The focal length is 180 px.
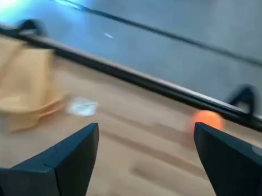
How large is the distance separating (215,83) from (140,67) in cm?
61.4

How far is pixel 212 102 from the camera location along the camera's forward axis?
416mm

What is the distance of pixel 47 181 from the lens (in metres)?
0.053

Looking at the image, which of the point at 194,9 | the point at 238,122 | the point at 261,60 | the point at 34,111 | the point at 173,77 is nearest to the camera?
the point at 34,111

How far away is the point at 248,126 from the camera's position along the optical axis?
392 millimetres

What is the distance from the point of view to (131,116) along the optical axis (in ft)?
1.271

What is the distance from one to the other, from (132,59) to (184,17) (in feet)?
2.830

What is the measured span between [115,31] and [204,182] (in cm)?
161.6

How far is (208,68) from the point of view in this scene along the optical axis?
5.041 ft

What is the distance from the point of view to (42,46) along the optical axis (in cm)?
47.7

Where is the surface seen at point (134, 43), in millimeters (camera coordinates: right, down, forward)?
(35, -491, 1640)

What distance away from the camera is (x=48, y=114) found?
377mm

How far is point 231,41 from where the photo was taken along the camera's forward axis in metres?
1.785

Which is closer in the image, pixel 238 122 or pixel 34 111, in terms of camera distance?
pixel 34 111

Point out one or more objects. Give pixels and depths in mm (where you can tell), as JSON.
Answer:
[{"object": "white tag", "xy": [82, 107], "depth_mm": 392}, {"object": "orange", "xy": [207, 118]}]

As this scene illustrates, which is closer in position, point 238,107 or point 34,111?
point 34,111

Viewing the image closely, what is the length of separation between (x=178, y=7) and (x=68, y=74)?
6.417 ft

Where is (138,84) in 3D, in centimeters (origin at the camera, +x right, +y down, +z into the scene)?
(1.9, -3.1, 43.5)
